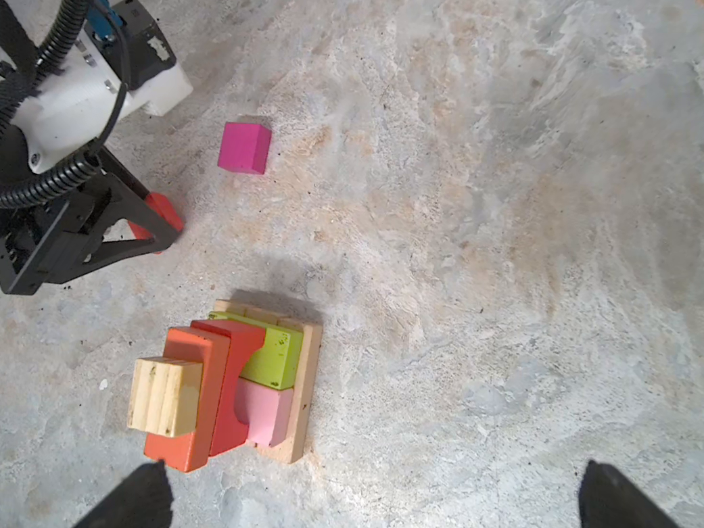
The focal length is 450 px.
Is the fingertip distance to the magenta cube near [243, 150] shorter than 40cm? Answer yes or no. Yes
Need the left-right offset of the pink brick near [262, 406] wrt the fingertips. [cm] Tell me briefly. Approximately 5.9cm left.
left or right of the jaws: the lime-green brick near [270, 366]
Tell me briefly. Easy: left.
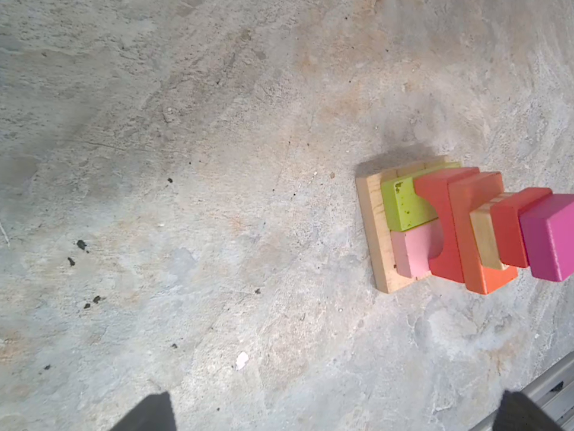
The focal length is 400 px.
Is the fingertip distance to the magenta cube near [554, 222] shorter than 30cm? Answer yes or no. Yes
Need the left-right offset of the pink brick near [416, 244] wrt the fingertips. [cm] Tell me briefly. Approximately 5.5cm right.
